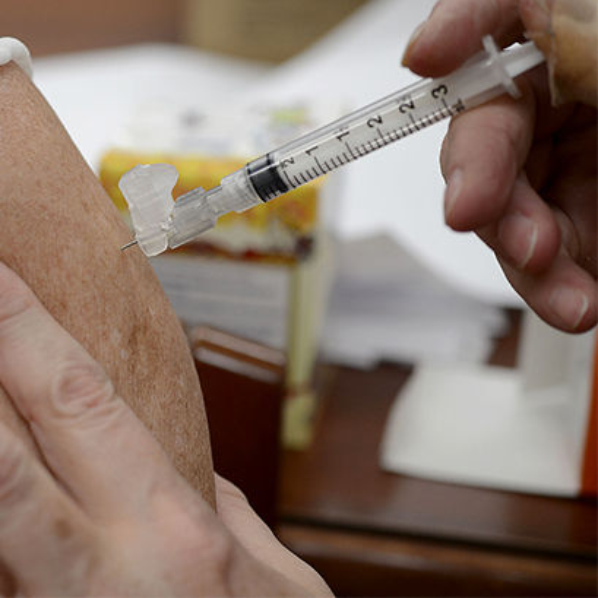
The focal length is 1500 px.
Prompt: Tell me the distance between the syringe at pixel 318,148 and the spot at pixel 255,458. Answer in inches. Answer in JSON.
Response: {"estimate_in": 4.8}

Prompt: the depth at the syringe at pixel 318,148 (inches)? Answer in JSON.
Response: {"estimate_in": 14.7}

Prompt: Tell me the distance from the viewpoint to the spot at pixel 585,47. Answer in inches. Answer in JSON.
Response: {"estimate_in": 11.9}

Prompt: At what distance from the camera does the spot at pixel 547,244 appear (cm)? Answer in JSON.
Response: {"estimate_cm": 32.6}

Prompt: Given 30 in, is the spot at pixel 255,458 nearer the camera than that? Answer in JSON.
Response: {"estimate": true}

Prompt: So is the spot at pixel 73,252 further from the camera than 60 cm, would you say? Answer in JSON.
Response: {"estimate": false}

